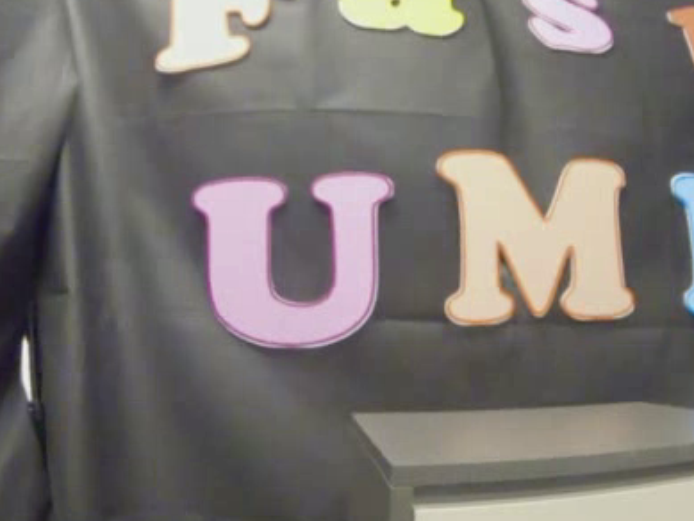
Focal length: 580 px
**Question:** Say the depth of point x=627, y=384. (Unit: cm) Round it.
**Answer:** I'd estimate 86 cm.

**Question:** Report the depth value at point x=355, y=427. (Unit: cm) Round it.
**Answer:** 55 cm, roughly.

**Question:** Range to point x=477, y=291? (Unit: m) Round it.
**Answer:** 0.85 m from the camera.

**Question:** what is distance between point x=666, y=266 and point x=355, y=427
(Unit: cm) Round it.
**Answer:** It comes to 65 cm.

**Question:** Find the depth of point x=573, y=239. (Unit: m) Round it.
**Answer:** Close to 0.87 m.

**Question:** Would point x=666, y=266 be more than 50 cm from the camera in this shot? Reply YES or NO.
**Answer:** YES.

